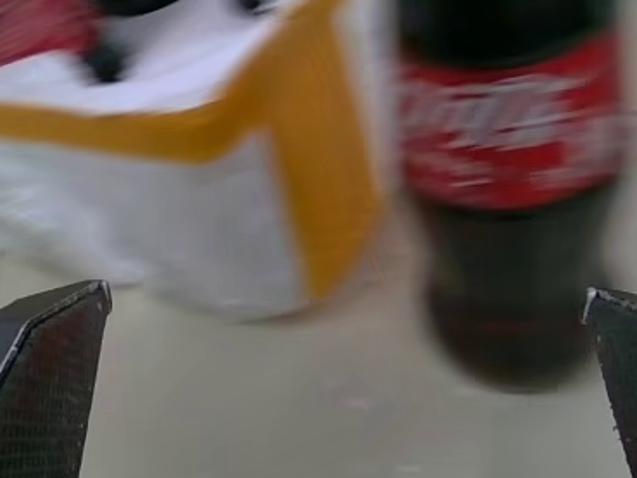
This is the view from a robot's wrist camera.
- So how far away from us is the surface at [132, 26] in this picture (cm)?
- The camera is 25.9 cm from the surface at [132, 26].
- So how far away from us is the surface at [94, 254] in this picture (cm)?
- The camera is 24.4 cm from the surface at [94, 254].
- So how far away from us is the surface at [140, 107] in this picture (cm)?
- The camera is 16.5 cm from the surface at [140, 107].
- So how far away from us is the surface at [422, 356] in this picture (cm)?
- The camera is 21.4 cm from the surface at [422, 356].
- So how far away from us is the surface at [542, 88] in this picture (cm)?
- The camera is 14.2 cm from the surface at [542, 88].
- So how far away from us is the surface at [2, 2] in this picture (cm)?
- The camera is 21.5 cm from the surface at [2, 2].
